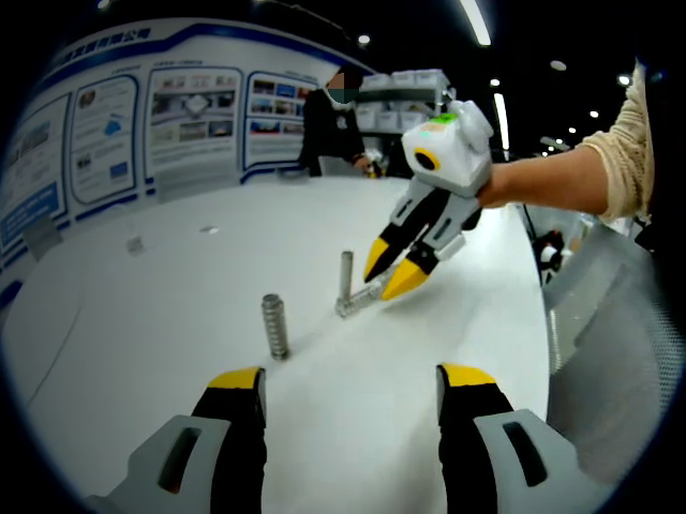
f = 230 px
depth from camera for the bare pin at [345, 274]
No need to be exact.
0.22 meters
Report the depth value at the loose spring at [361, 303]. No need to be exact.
0.24 meters
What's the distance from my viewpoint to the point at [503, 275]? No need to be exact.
0.31 meters
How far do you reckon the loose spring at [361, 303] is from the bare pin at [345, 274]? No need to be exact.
0.04 meters
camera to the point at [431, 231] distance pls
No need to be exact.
0.20 meters
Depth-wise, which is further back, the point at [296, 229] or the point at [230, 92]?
The point at [230, 92]
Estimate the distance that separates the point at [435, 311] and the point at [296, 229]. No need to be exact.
0.31 meters
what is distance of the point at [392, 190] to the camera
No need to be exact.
1.03 meters
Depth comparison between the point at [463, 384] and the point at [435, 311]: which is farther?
The point at [435, 311]
